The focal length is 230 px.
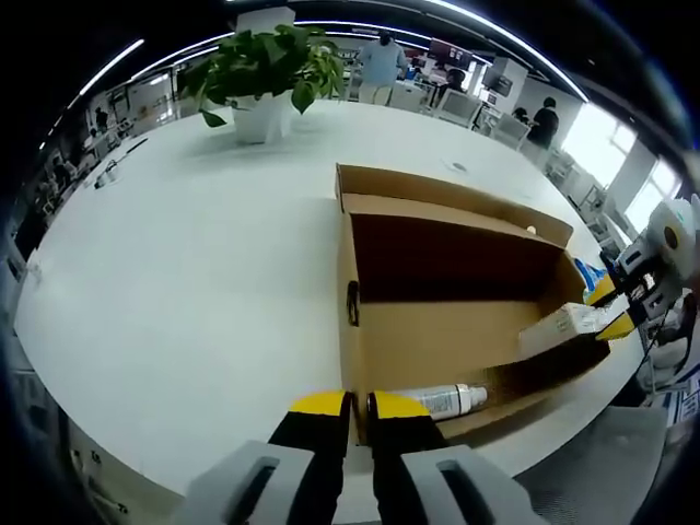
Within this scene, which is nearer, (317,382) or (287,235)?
(317,382)

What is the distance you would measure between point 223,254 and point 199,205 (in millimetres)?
134

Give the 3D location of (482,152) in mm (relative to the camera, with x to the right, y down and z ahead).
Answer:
(433, -472, 636)

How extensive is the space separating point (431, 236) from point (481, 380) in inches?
5.66

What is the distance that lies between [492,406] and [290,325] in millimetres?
208

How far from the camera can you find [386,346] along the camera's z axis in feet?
0.637

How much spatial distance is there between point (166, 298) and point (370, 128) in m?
0.630

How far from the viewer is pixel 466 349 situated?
0.206m

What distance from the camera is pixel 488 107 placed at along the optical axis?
87.43 inches

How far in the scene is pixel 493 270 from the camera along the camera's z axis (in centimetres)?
22.8

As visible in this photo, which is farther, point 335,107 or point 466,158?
point 335,107

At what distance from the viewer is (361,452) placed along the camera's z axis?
0.152m

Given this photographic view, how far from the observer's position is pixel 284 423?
0.074 metres

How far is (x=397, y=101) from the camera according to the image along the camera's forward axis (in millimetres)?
2132

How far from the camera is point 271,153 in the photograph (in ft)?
1.279

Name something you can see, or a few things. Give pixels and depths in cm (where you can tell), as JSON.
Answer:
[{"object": "box wall", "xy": [348, 317], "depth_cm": 13.0}, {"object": "potted plant", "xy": [266, 71]}, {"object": "white spray bottle", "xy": [443, 401], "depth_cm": 15.5}]

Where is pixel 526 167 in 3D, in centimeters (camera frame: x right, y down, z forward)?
(72.5, -51.5, 71.8)

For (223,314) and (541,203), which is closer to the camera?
(223,314)
